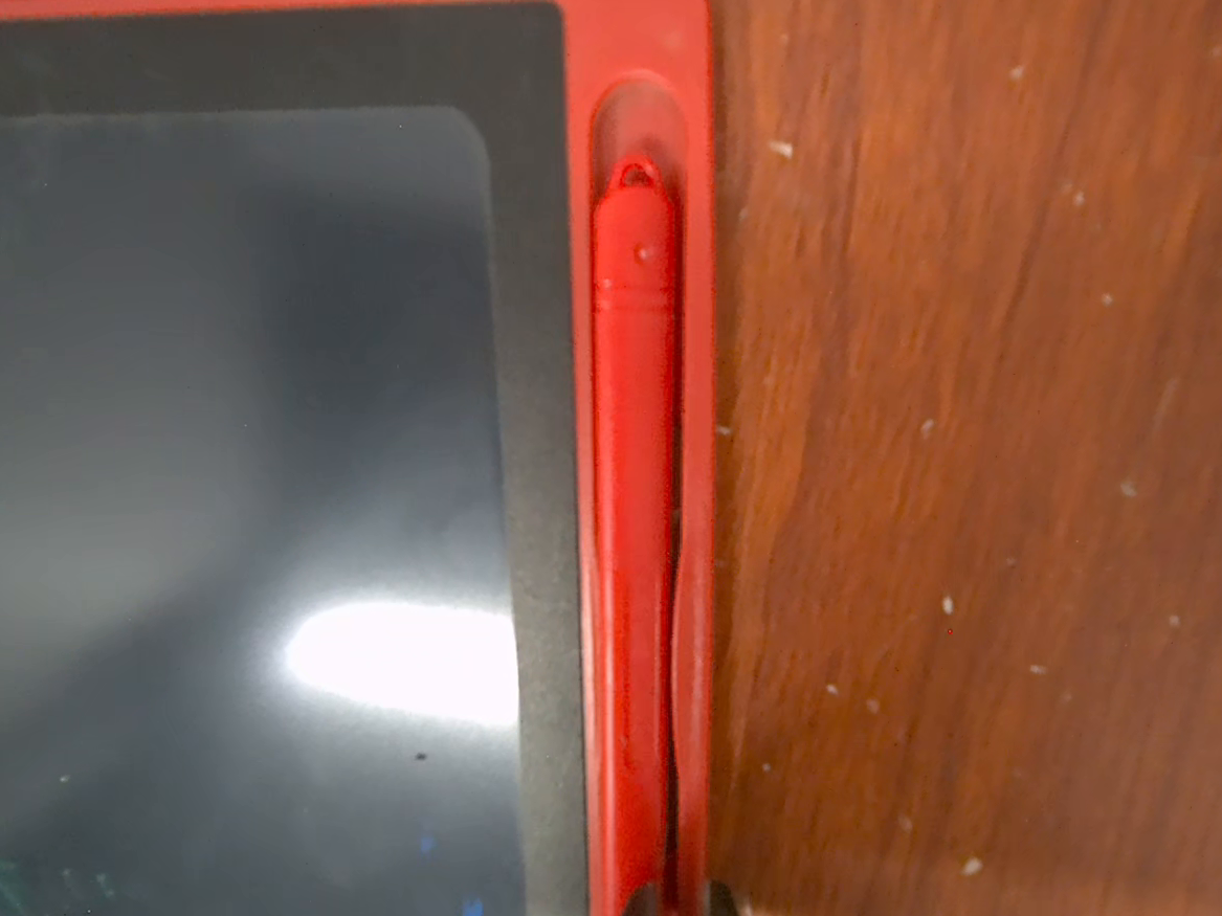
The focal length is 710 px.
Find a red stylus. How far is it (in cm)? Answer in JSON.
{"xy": [638, 210], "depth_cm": 7.5}
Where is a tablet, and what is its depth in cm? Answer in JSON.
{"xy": [163, 677], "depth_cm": 9.9}
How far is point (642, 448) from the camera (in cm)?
8.1
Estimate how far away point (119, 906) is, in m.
0.11
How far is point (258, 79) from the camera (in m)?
0.08
